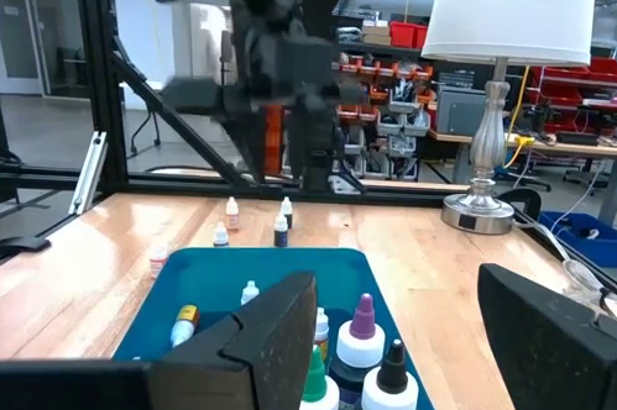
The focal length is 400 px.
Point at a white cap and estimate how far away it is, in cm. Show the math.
Location: (390, 408)
Edge pixels: (363, 394), (415, 403)
Span in the image = sqrt((415 - 363)^2 + (403 - 394)^2) = 53 px
Physical span: about 2.5 cm
Distance = focal length * physical span / span in the image = 400 * 2.5 / 53 = 18.9 cm
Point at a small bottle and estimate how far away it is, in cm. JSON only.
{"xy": [183, 327], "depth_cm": 34.9}
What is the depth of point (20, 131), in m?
3.519
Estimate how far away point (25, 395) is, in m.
0.035
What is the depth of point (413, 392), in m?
0.196
